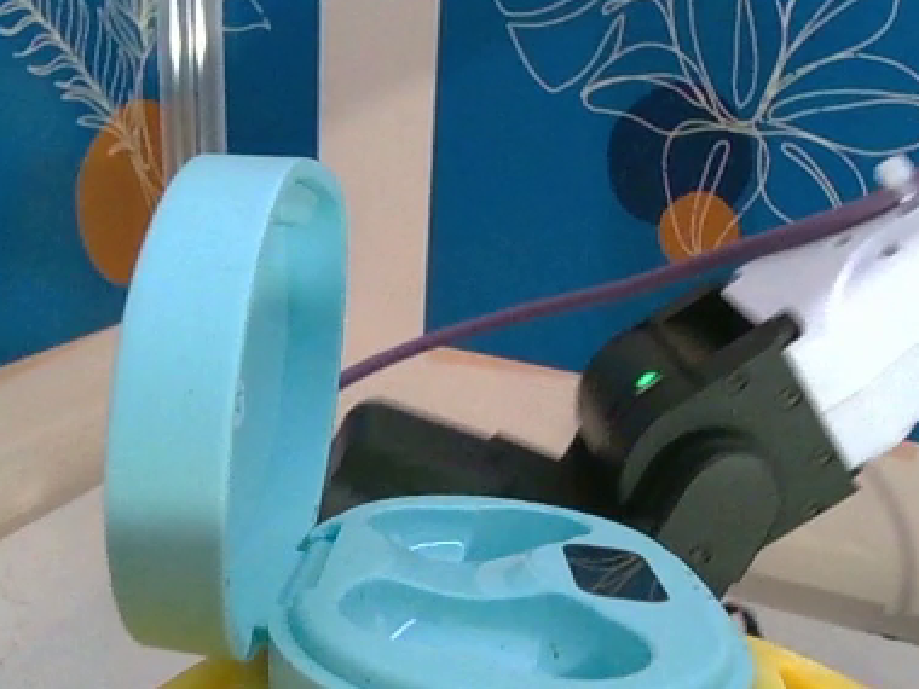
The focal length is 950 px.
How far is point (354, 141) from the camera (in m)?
0.82
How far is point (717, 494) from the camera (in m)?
0.26
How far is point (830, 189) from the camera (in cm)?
68.4
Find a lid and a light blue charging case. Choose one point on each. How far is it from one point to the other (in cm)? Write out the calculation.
Lid: pixel (235, 308), depth ≈ 6.5 cm
Light blue charging case: pixel (509, 687), depth ≈ 6.3 cm
Gap in the image plane ≈ 3.1 cm
Depth gap = 6.5 - 6.3 = 0.2 cm
Total distance = sqrt(gap in the image plane^2 + depth gap^2) = sqrt(3.1^2 + 0.2^2) = 3.1 cm
